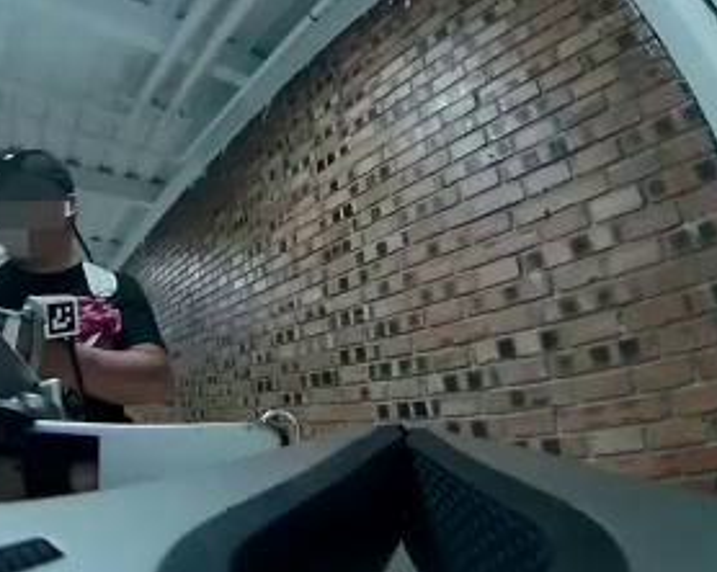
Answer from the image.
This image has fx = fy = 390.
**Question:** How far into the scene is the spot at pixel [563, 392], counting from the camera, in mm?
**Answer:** I'd say 759 mm.

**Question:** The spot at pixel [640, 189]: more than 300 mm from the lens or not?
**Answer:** yes

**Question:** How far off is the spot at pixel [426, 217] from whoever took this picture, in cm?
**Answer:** Somewhere near 105.2 cm.

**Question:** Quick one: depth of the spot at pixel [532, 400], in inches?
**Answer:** Looks like 31.8 in.

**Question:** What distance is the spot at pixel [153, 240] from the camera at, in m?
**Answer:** That's 3.008 m.

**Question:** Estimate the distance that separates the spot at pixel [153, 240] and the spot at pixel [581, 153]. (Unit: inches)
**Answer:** roughly 123.0 in

